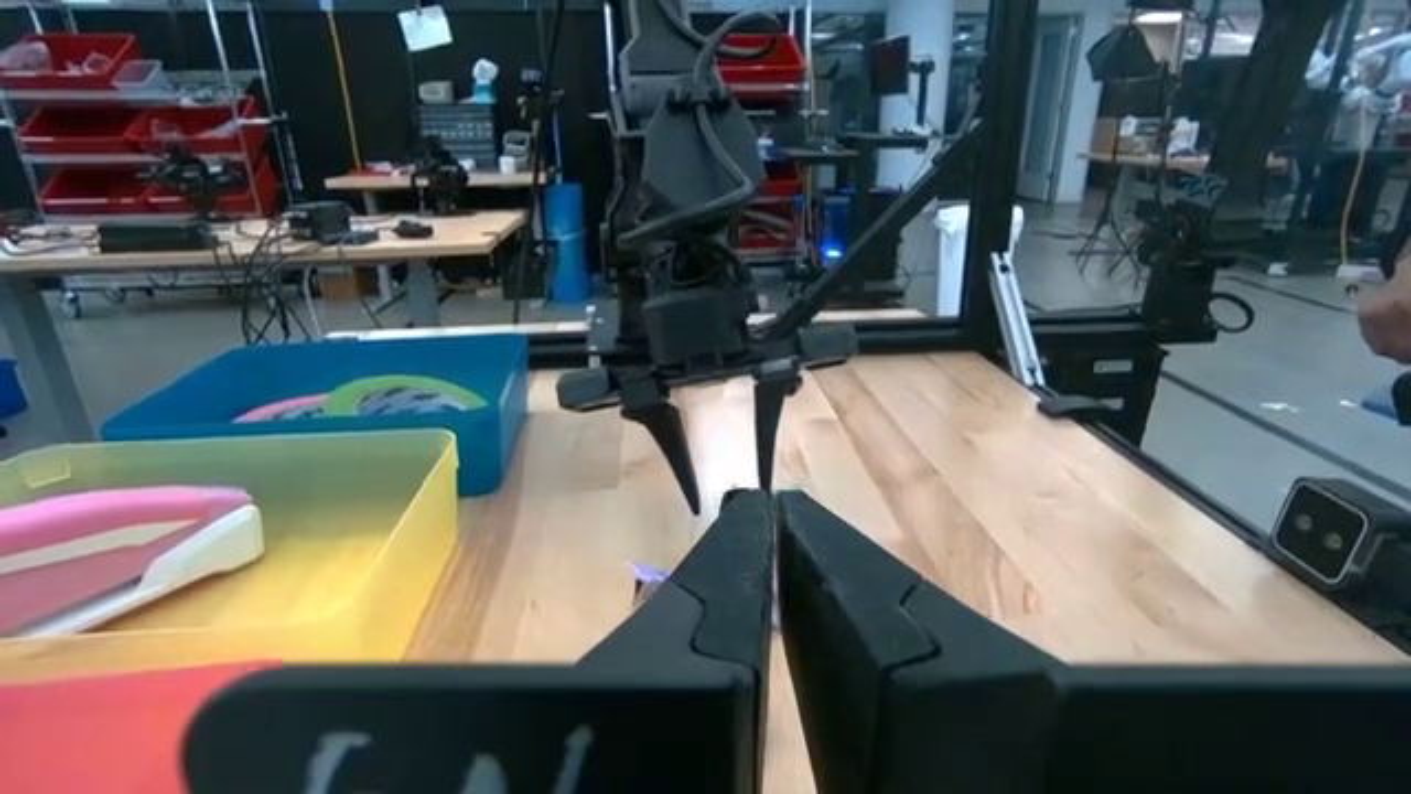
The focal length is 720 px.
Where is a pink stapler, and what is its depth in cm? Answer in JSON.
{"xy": [104, 550], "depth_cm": 35.7}
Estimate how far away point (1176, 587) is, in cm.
38.6
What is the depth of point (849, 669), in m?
0.069
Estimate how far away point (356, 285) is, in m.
3.361
